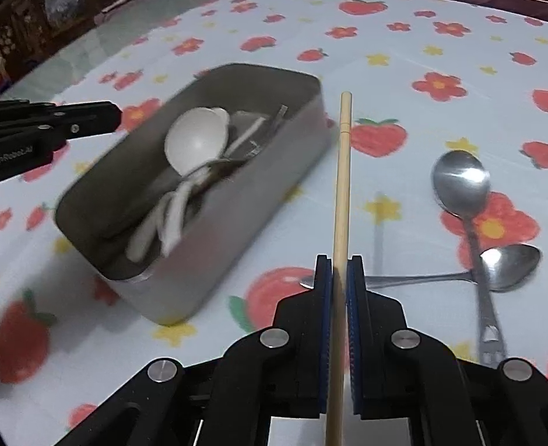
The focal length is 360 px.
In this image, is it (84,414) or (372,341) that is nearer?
(372,341)

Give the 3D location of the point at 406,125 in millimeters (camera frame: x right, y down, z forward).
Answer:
(113, -83, 286)

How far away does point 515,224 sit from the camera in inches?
7.98

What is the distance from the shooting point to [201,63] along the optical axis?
17.64 inches

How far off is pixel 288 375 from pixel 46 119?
181 mm

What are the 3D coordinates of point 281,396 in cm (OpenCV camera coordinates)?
(0.0, 3.8, 7.2)

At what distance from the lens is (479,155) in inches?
9.76

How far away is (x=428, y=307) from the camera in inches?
7.37

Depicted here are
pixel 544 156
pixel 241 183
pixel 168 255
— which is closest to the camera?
pixel 168 255

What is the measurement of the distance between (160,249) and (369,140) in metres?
0.187

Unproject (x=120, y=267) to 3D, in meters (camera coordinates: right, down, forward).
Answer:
(-0.116, 0.036, 0.253)

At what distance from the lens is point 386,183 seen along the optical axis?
0.251 metres

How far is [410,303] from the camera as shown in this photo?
0.630 ft

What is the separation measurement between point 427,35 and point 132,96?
0.403 meters

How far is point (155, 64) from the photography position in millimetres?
488

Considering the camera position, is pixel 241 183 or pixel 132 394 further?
pixel 241 183

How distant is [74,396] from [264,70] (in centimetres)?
29.4

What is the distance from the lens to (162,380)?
7.2 centimetres

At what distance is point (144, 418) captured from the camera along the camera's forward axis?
6.1 cm

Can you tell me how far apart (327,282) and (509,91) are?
326mm

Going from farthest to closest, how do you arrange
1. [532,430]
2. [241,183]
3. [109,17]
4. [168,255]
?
[109,17] > [241,183] > [168,255] > [532,430]

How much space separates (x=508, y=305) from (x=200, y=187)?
0.224 metres
